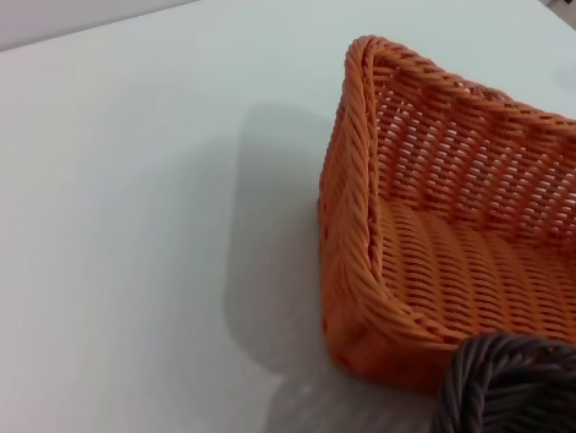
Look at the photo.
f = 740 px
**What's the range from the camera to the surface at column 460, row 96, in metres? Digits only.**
0.49

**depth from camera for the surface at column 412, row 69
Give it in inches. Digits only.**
19

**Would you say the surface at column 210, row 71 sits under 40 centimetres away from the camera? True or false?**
False.

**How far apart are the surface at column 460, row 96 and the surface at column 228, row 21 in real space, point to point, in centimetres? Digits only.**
22

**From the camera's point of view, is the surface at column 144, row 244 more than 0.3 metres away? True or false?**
True.

